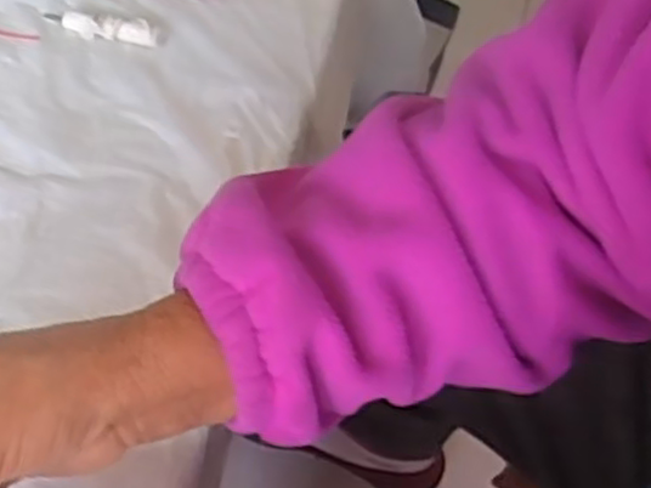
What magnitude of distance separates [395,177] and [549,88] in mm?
66

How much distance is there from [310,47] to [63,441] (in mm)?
345

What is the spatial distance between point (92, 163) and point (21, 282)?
86 mm

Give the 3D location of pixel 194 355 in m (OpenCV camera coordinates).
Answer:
(-0.049, 0.041, 0.304)

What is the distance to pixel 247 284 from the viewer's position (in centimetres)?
30.4

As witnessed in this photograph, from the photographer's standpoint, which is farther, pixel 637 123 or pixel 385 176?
pixel 385 176

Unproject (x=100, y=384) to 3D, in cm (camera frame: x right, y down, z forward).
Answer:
(-8.0, 5.0, 28.8)

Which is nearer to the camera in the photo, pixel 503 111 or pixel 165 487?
pixel 503 111

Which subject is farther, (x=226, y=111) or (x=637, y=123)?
(x=226, y=111)

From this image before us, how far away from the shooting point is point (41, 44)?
1.718 feet

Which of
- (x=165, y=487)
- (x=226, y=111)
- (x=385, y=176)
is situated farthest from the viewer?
(x=226, y=111)

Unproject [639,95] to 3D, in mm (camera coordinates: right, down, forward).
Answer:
(102, -50, 296)

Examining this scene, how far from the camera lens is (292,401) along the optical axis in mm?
315

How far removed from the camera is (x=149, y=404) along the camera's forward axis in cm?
30.2

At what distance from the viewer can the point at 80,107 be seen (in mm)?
501

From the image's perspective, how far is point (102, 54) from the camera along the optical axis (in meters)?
0.527

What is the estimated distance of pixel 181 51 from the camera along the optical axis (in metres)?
0.535

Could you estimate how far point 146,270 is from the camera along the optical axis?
1.487ft

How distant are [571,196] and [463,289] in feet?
0.180

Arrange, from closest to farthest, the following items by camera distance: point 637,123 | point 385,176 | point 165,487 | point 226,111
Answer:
point 637,123 → point 385,176 → point 165,487 → point 226,111

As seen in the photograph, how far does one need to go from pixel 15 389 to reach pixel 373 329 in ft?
0.429

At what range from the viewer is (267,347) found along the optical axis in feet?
1.001

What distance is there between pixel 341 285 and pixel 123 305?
17.6 cm
